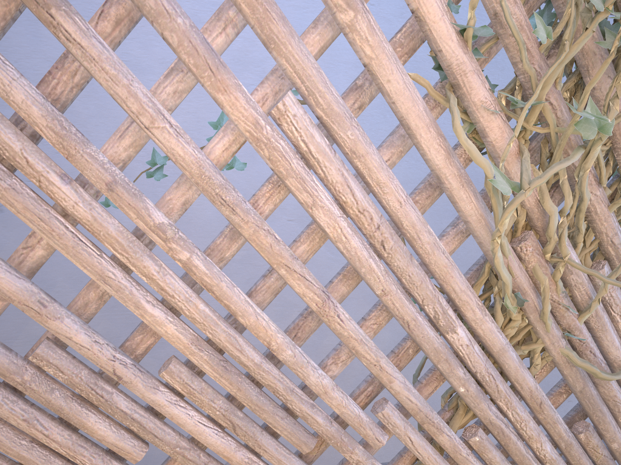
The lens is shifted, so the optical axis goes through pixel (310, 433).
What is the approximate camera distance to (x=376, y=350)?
0.72 metres

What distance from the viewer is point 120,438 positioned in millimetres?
647

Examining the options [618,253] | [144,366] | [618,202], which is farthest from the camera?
[144,366]

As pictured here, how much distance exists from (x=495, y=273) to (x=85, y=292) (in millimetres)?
585

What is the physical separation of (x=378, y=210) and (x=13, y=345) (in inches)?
71.5

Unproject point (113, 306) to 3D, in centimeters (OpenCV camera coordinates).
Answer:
(-78, -50, 197)

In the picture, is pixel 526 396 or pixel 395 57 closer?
pixel 395 57

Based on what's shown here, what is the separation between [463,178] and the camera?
0.65 m

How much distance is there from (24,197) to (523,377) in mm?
723

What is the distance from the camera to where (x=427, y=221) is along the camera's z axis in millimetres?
2084

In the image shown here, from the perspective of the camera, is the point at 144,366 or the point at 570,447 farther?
the point at 144,366

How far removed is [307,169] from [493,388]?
0.44 meters

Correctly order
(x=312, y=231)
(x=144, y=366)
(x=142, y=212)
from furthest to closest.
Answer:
1. (x=144, y=366)
2. (x=312, y=231)
3. (x=142, y=212)

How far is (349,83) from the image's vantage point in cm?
182

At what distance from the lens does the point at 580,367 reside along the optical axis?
0.82 meters

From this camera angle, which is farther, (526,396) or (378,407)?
(526,396)

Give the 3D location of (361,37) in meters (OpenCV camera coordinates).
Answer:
(0.06, -0.44, 0.55)

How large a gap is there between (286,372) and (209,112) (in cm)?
101

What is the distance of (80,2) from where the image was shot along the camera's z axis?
158cm

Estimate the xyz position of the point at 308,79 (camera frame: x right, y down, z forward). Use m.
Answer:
(0.00, -0.39, 0.55)

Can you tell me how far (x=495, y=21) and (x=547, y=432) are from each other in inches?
24.3

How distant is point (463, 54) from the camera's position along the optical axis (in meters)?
0.59

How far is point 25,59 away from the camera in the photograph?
5.29 feet
